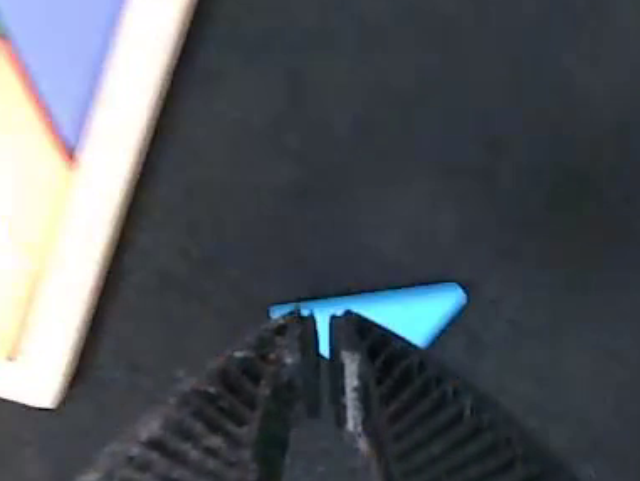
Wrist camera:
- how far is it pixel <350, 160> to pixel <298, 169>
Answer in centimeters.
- around 1.3 cm
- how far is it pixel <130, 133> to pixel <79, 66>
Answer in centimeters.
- around 1.8 cm
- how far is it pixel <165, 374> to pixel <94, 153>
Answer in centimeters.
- around 5.9 cm
